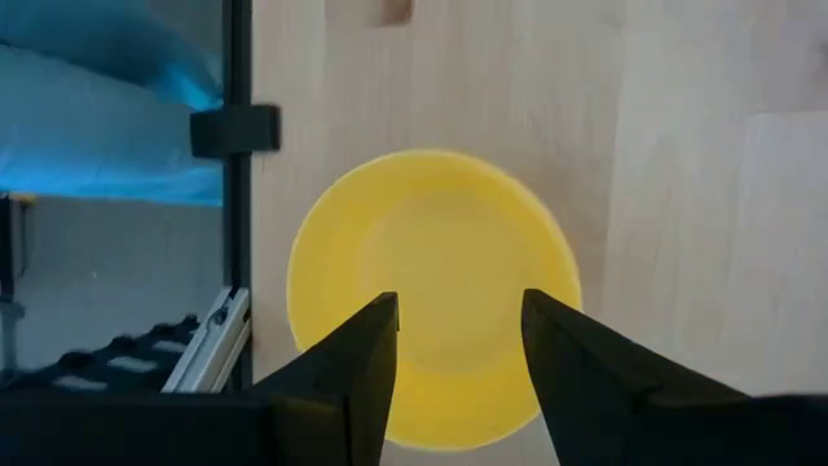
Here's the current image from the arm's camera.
[request] How far off are the gripper fingertips from the black frame rail near <238, 194>? Tell me briefly.
[reply] About 0.169 meters from the black frame rail near <238, 194>.
